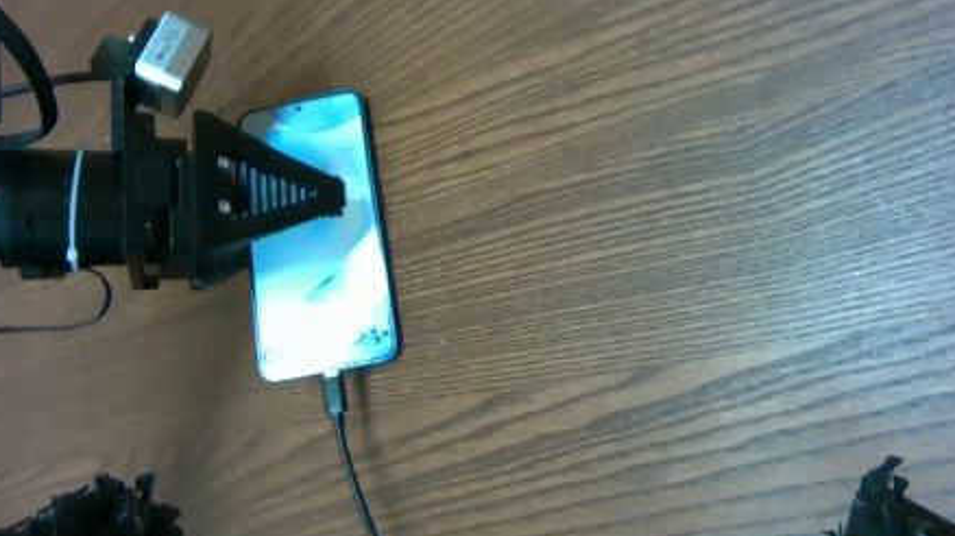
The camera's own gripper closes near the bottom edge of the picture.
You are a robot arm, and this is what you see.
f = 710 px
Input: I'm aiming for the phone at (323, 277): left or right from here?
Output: From what I can see, left.
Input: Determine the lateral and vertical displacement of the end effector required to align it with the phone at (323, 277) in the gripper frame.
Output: It's 99 mm left and 96 mm down in the gripper's frame.
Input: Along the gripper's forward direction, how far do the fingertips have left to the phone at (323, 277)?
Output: Around 273 mm forward.
